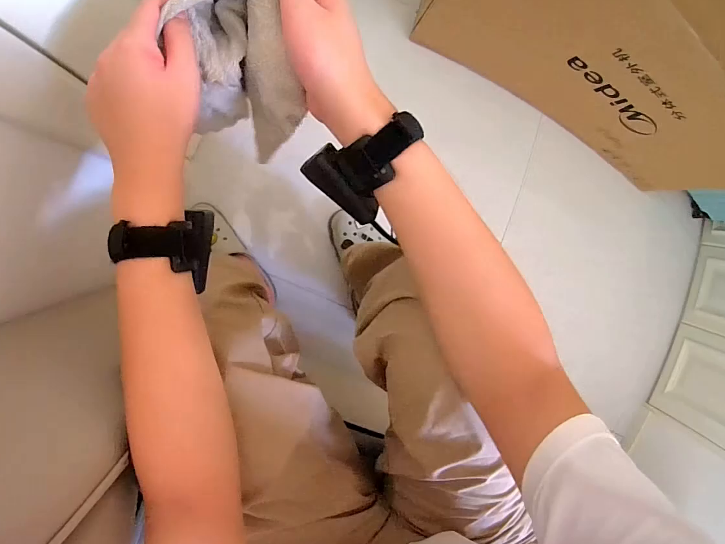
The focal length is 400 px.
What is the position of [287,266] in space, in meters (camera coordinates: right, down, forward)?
(-0.256, -0.018, 1.355)

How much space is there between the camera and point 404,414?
0.379 m

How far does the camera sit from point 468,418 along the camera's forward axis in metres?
0.341

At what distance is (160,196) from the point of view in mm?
233

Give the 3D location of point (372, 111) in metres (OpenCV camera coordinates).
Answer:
(0.011, -0.107, 0.252)

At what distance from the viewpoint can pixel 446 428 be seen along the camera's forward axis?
35.0cm

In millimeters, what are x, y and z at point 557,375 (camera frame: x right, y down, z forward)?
(151, 71, 267)

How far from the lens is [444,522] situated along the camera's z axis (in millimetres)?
392

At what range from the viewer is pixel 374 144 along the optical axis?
10.22 inches

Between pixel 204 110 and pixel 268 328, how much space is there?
0.222 meters

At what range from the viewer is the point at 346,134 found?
265 mm

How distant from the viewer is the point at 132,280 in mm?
230

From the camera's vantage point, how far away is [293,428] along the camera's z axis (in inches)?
13.31
